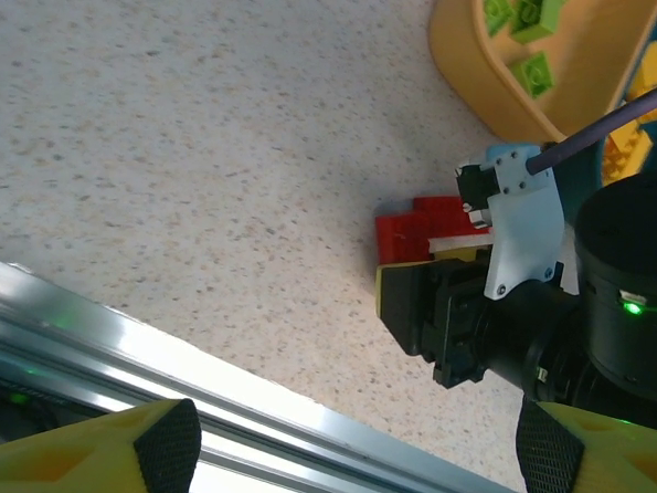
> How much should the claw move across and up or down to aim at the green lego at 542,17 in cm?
right by 14.4 centimeters / up by 9.4 centimeters
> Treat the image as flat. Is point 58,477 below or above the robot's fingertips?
below
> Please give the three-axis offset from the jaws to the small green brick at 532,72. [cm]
right by 14.1 centimeters / up by 5.4 centimeters / forward by 31.9 centimeters
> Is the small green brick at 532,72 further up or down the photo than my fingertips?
up
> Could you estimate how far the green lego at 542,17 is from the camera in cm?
~33.6 centimeters
